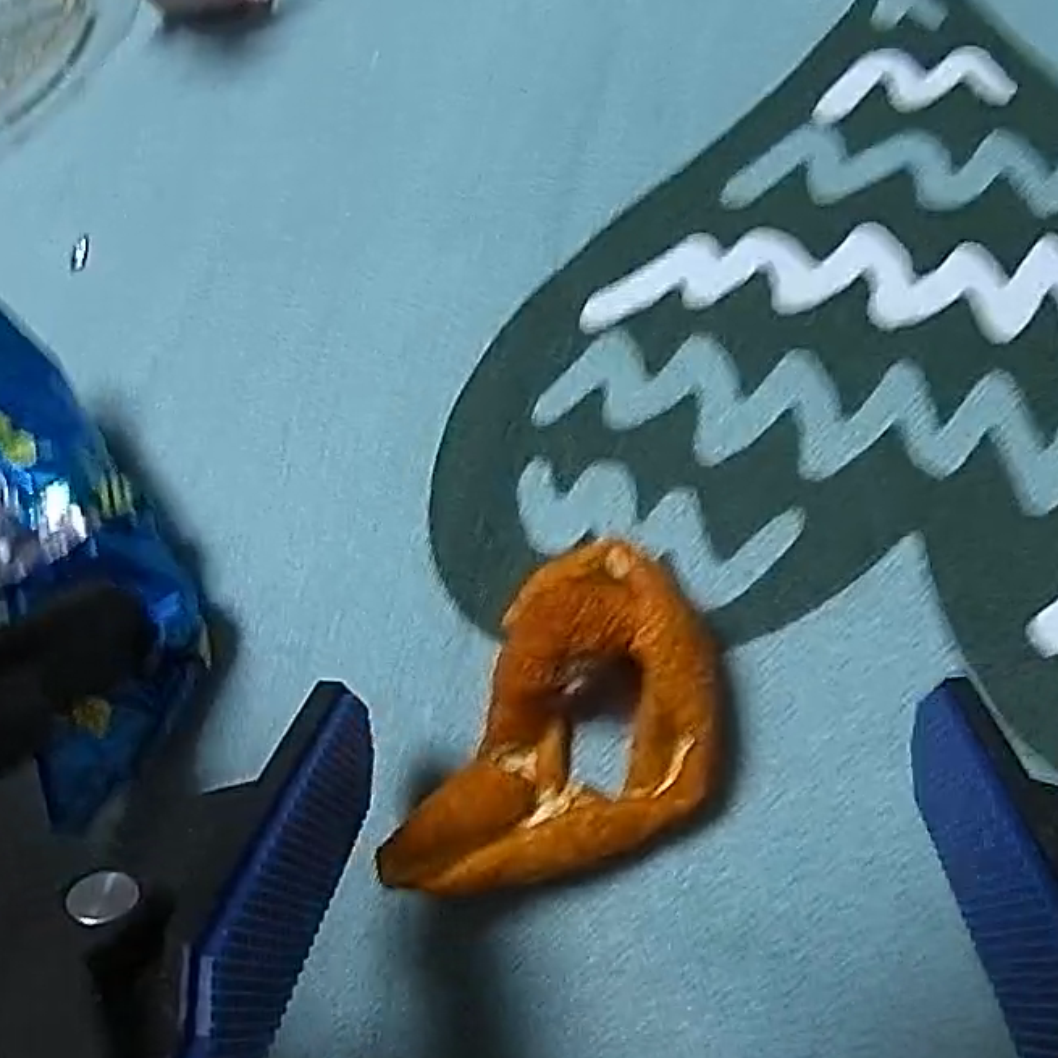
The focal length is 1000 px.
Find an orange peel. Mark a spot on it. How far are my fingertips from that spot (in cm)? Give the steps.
Where the fingertips would meet: pixel (646, 736), depth ~ 12.9 cm
Orange peel: pixel (511, 821), depth ~ 12.1 cm
Ahead = object depth - fingertip depth = 12.1 - 12.9 = -0.8 cm
Right of the fingertips ~ -1.7 cm
Down from the fingertips ~ 0.9 cm
Straight-line distance = sqrt(ahead**2 + right**2 + down**2) = sqrt((-0.8)**2 + (-1.7)**2 + 0.9**2) = 2.1 cm
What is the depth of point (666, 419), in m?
0.149
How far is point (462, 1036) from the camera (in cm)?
11.5
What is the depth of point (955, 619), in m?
0.128
